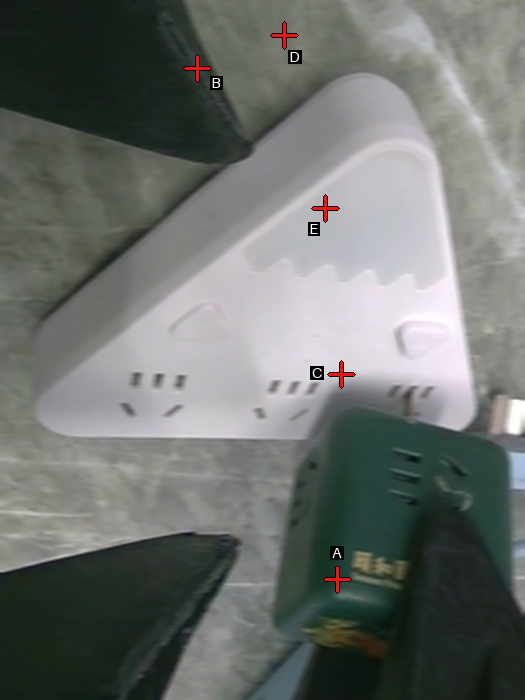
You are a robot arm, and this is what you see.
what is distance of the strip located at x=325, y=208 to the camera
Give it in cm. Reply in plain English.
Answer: Its depth is about 15.3 cm.
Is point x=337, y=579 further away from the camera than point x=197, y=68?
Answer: yes
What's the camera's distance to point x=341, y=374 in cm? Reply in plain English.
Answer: Maybe 19.6 cm.
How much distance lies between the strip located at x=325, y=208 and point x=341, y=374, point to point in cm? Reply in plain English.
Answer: Around 6.0 cm.
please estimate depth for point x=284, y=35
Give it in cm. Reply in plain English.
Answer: Roughly 17.3 cm from the viewpoint.
